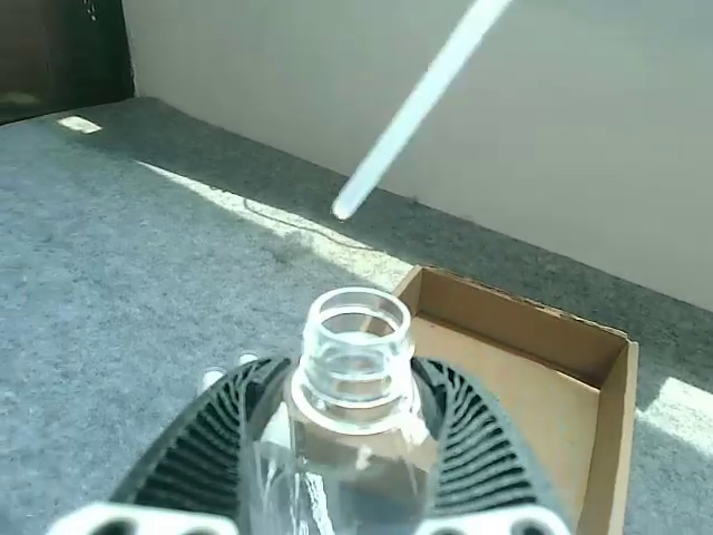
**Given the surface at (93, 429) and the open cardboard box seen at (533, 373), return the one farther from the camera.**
The open cardboard box seen at (533, 373)

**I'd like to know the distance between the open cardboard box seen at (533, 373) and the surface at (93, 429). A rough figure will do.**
~11 inches

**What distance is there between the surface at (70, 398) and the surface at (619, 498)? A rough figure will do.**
~12 inches

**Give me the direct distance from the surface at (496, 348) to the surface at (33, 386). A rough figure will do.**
~12 inches

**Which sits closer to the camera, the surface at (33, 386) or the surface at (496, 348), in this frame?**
The surface at (33, 386)

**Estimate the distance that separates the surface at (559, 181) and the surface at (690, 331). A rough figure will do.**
~6 inches

